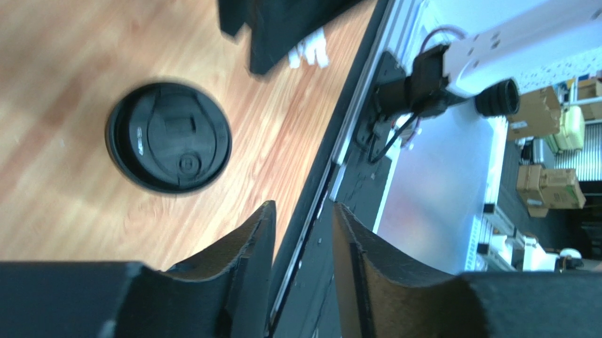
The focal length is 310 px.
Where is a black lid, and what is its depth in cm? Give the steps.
Position in the image: (168, 128)
Edge pixels: (168, 82), (168, 192)
Size in the image = 192 − 82 = 110 px
Real size ≈ 7.9 cm
Depth = focal length × real size / size in the image = 310 × 7.9 / 110 = 22.3 cm
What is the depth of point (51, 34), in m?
0.259
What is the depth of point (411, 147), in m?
0.589
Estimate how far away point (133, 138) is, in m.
0.198
